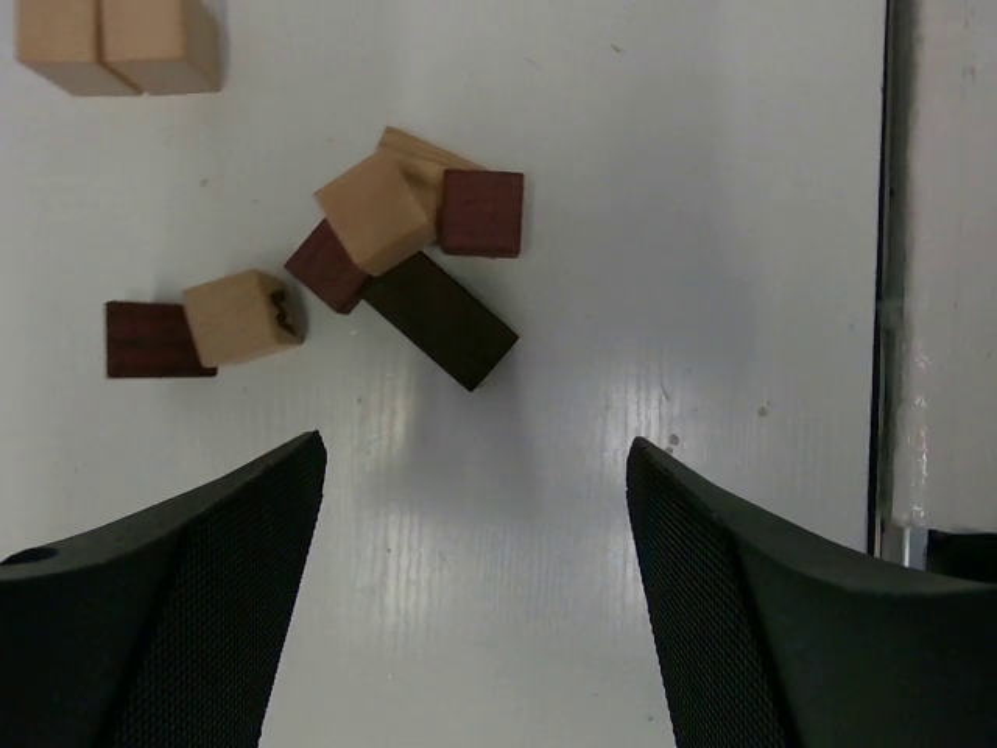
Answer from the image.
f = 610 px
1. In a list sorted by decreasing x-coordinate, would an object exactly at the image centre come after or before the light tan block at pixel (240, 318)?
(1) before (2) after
1
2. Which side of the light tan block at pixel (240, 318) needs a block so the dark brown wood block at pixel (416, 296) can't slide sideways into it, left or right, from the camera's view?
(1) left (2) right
2
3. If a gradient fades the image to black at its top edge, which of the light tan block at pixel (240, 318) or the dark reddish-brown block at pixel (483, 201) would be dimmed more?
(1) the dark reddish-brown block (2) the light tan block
1
